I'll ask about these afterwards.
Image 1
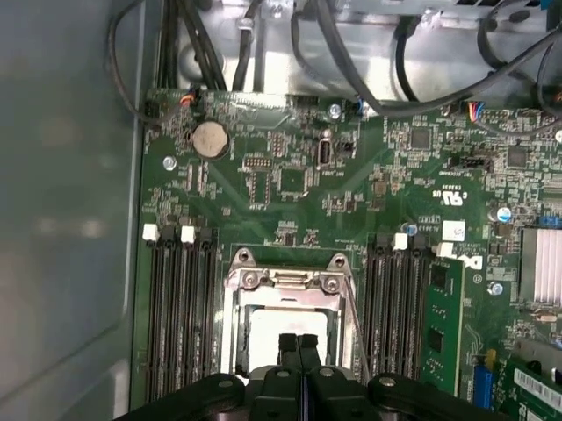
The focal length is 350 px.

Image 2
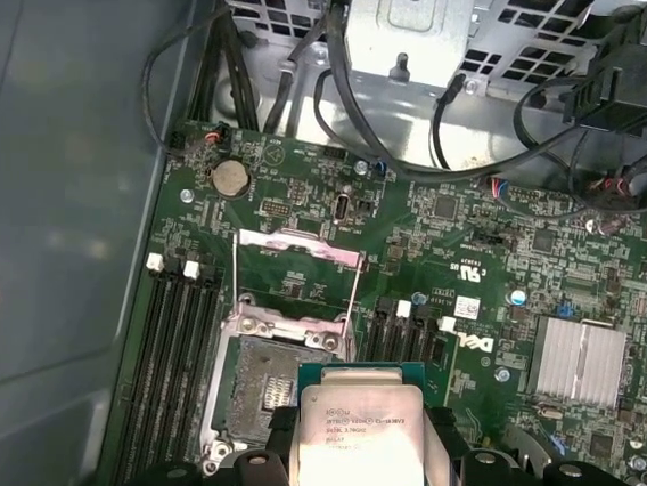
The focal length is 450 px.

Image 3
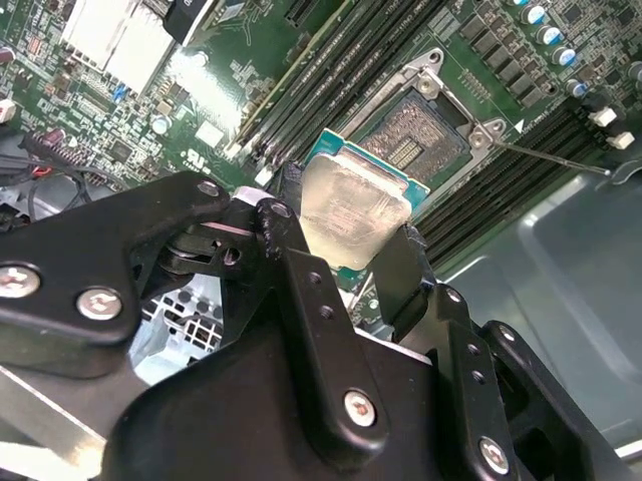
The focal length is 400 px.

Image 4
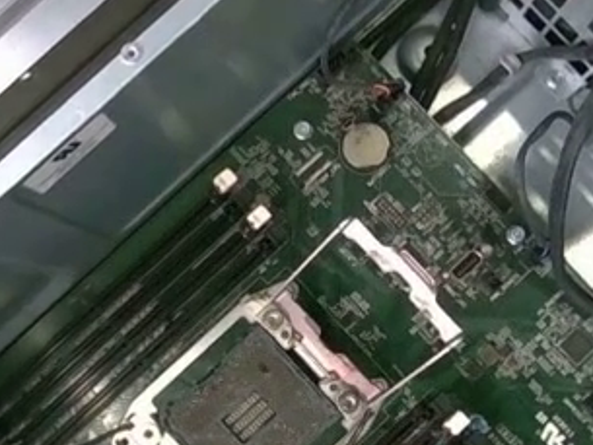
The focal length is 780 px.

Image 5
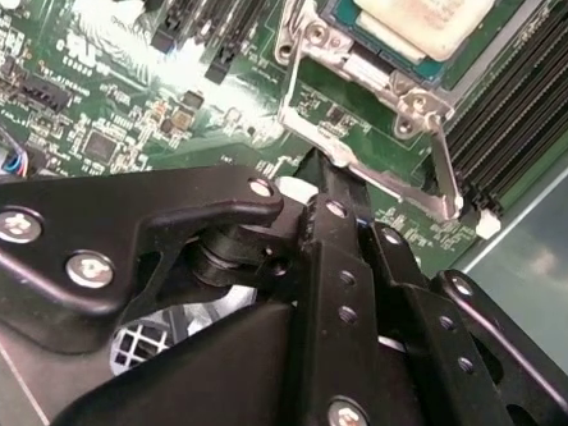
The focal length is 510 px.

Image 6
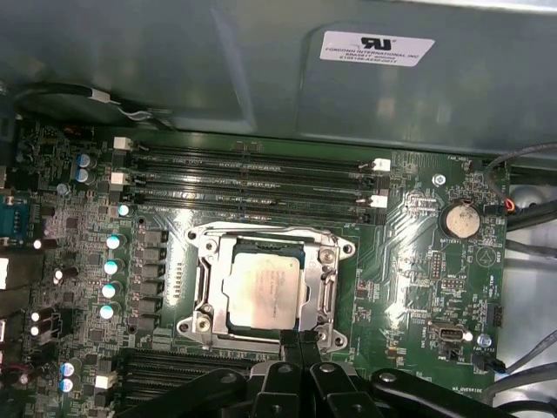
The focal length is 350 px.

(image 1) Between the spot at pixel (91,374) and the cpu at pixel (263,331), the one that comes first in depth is the spot at pixel (91,374).
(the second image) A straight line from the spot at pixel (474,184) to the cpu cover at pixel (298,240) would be 10.5 centimetres long.
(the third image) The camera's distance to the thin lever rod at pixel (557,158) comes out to 23.6 centimetres.
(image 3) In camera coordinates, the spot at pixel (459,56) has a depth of 20.8 centimetres.
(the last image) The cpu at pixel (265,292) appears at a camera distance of 20.1 centimetres.
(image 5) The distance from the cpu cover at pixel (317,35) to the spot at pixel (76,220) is 12.7 centimetres.
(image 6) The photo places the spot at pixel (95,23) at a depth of 10.3 centimetres.
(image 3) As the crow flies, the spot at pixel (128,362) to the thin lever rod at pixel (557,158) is 25.3 centimetres.
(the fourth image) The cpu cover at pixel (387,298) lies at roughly 32.5 centimetres from the camera.
